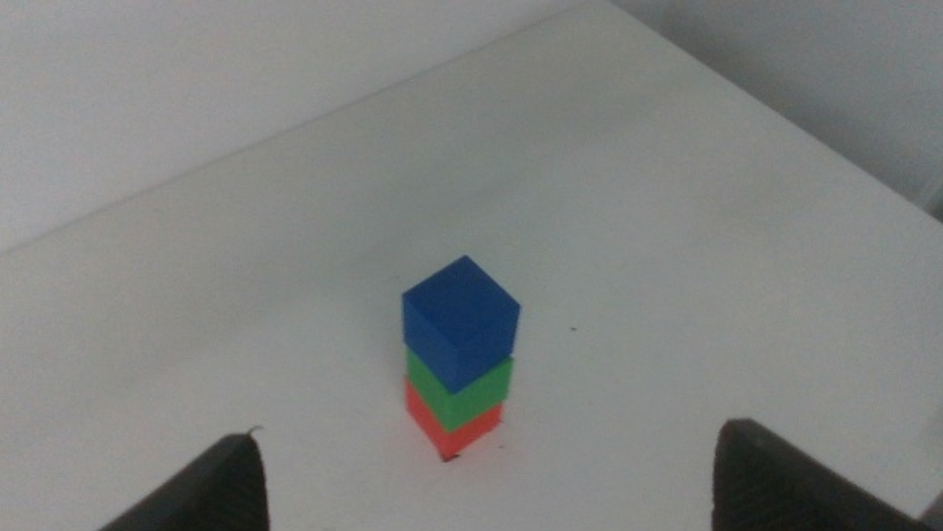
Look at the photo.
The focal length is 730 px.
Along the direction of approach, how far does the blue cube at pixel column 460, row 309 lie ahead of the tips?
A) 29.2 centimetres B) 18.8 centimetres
A
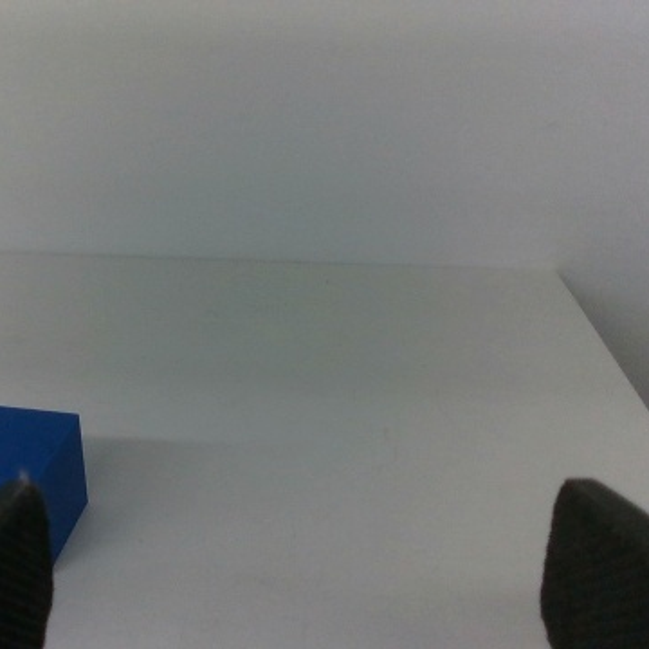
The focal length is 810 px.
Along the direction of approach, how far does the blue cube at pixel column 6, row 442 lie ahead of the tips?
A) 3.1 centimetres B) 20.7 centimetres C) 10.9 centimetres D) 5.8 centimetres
B
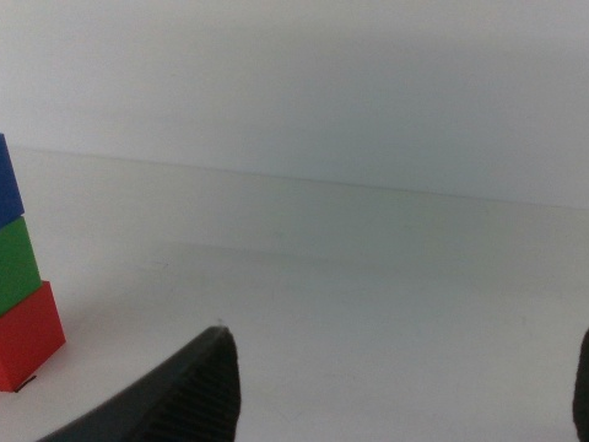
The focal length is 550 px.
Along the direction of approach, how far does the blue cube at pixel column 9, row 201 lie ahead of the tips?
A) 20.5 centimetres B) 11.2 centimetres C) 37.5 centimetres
A
